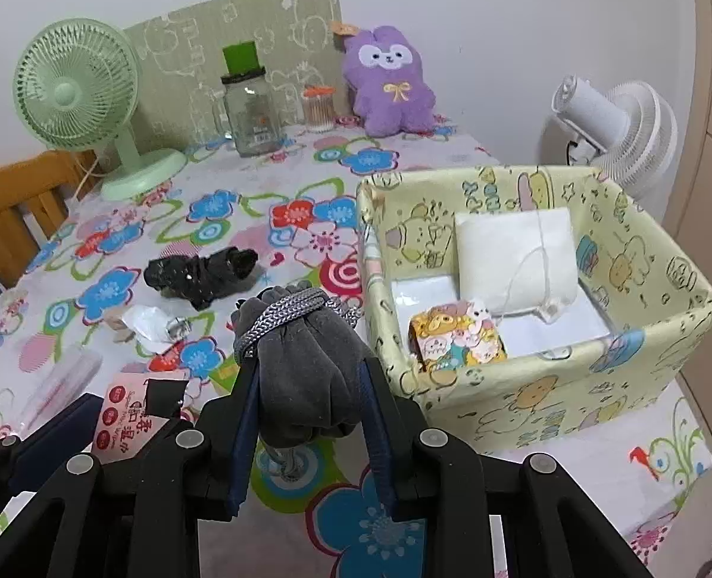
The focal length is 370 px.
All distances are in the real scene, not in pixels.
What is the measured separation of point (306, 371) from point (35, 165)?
85.2 cm

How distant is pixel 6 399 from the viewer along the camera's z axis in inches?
8.74

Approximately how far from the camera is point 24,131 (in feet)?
1.638

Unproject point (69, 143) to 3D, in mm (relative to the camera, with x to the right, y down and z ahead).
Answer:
(-429, -222, 400)

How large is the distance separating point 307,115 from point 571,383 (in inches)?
23.27

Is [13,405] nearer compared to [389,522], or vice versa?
[389,522]

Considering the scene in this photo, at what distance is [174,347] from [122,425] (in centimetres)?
16.3

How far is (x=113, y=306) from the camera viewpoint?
288 mm

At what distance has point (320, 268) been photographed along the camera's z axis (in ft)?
1.065

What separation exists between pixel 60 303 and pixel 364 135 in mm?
507

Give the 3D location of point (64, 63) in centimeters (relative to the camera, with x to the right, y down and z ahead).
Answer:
(-38.1, -30.6, 30.4)

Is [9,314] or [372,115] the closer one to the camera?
[9,314]

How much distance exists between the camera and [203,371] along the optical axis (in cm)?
24.9

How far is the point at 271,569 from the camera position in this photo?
0.487ft

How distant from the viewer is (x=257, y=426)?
0.321 feet

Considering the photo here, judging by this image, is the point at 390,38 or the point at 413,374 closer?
the point at 413,374

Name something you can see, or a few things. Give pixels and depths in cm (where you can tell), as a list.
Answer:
- yellow fabric bin (628, 374)
- small colourful cartoon packet (456, 339): 21.1 cm
- grey drawstring pouch (301, 357): 11.4 cm

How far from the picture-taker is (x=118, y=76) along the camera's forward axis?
362 mm
